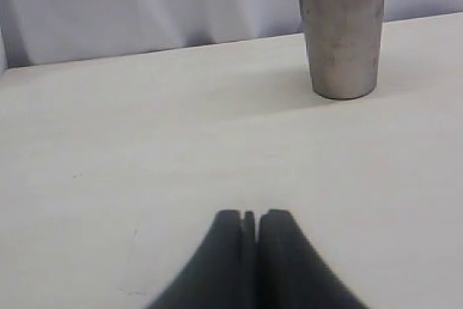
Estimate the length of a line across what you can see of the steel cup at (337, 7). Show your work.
Actual span ≈ 7.3 cm
Edges: (299, 3), (383, 12)
Span in pixels = √((383 − 299)² + (12 − 3)²) = 84 px
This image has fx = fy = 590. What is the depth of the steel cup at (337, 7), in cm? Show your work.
Distance = focal length × actual span / span in pixels = 590 × 7.3 / 84 = 51.3 cm
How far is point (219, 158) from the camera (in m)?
0.489
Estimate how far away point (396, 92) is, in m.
0.547
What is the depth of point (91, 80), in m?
0.648
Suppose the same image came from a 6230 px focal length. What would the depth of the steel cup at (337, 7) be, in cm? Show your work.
Distance = focal length × actual span / span in pixels = 6230 × 7.3 / 84 = 541.4 cm
